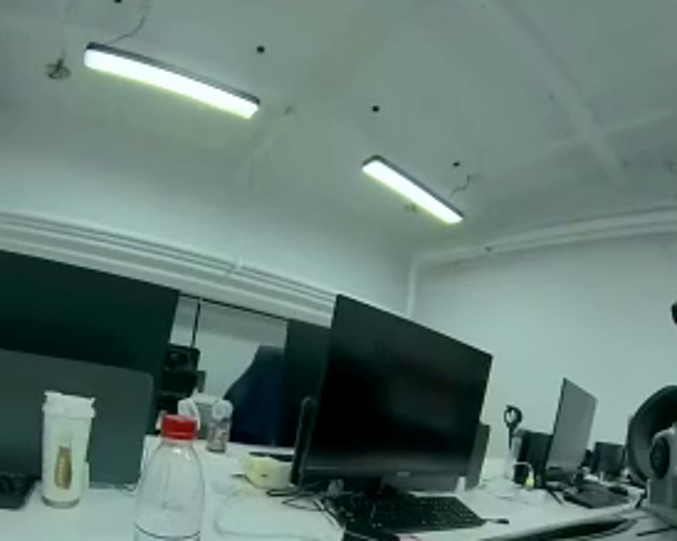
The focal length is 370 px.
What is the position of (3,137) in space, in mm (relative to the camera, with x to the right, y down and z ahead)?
(-2681, -1395, 2508)

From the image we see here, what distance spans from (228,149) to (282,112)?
28.08 inches

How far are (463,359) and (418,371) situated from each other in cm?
19.1

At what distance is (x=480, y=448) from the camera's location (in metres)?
1.265

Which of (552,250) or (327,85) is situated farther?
(552,250)

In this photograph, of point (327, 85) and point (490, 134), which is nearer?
point (327, 85)

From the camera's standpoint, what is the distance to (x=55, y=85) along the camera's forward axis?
2.646m

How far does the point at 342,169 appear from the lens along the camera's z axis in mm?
3973

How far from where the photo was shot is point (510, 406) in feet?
10.895

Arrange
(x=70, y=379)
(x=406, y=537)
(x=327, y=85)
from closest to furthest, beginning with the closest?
(x=70, y=379)
(x=406, y=537)
(x=327, y=85)

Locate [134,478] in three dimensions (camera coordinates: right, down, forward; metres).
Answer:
(-0.392, 0.392, 0.573)

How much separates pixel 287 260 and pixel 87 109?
92.80 inches

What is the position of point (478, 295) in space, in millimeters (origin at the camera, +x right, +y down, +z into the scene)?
(1516, 219, 4198)

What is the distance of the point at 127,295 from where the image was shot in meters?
0.757

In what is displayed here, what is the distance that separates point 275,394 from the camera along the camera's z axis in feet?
4.684

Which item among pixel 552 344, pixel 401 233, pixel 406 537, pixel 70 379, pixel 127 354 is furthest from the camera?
pixel 401 233

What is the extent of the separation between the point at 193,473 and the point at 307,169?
12.804 ft

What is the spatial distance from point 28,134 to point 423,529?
3.873 metres

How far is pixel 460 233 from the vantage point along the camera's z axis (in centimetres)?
463.8

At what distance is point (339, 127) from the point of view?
348.5cm

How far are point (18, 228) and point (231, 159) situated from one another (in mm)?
2083

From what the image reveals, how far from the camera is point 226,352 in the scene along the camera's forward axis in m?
3.809

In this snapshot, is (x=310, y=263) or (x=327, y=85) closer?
(x=327, y=85)
